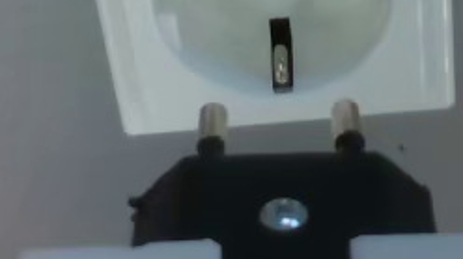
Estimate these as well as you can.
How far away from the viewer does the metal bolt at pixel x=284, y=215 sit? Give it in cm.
11.5 centimetres.
